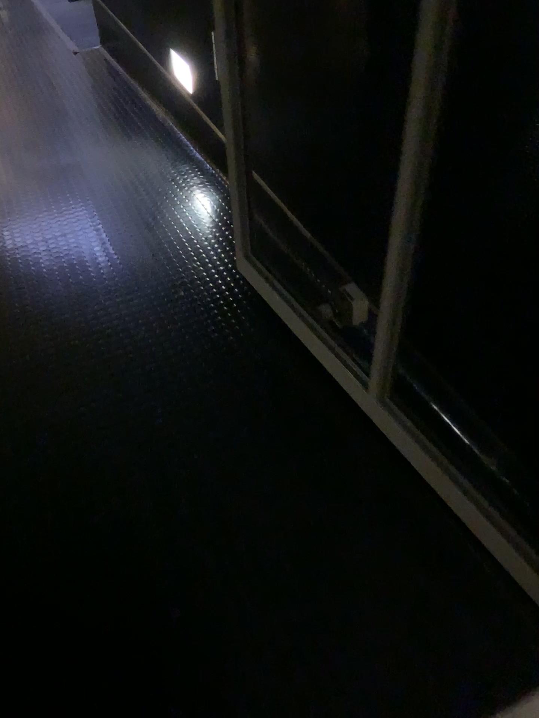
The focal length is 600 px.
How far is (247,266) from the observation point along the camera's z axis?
5.81 feet

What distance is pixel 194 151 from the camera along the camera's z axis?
2.73 m

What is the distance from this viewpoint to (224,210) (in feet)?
7.48

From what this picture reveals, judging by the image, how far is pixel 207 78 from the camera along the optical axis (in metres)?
2.66

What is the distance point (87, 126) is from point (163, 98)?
1.45 ft

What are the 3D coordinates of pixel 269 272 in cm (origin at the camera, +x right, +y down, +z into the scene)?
(0, -23, 173)

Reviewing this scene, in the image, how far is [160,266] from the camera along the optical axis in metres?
2.07

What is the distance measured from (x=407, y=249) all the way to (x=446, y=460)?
48 centimetres

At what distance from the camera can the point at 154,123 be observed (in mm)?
3043

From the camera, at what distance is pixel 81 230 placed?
230cm

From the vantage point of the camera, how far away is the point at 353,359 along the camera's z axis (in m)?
1.47

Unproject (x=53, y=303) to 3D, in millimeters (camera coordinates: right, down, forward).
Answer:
(-703, -159, 1947)

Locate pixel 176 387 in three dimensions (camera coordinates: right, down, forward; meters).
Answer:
(-0.25, 0.10, 1.62)

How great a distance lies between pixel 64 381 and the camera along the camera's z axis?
5.45ft
